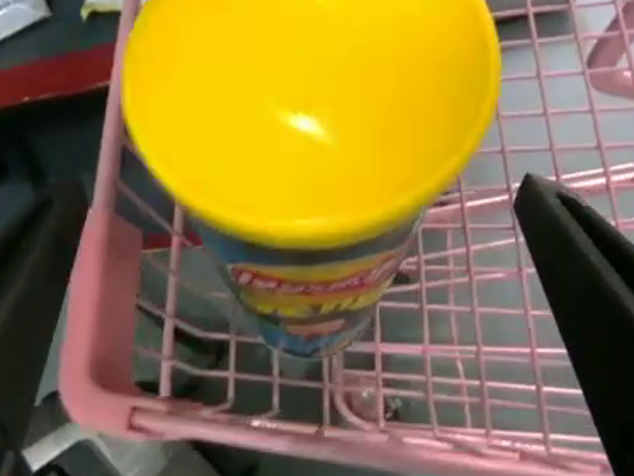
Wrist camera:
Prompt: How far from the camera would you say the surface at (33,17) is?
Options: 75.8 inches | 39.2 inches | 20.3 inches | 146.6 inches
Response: 20.3 inches

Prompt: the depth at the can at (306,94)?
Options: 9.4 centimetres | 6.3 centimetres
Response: 9.4 centimetres

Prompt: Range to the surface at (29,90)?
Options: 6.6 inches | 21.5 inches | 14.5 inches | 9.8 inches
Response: 21.5 inches

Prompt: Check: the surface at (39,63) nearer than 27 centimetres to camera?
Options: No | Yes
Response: No

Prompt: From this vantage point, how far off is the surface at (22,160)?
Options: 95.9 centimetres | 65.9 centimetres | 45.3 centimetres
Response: 95.9 centimetres

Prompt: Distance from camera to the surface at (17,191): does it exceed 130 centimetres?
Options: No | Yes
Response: No

